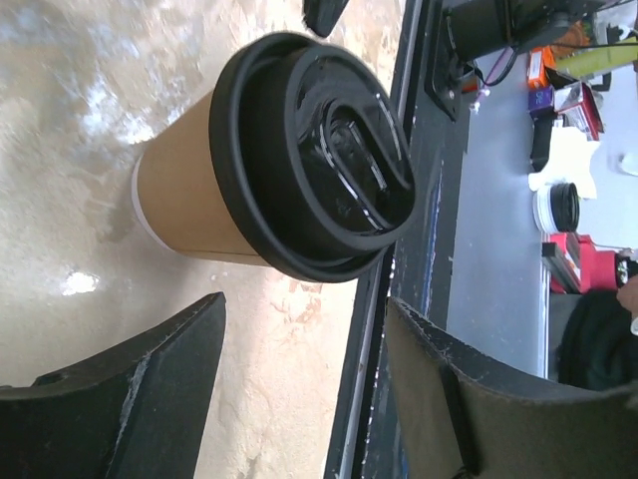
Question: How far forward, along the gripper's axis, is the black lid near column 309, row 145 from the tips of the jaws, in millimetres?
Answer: 19 millimetres

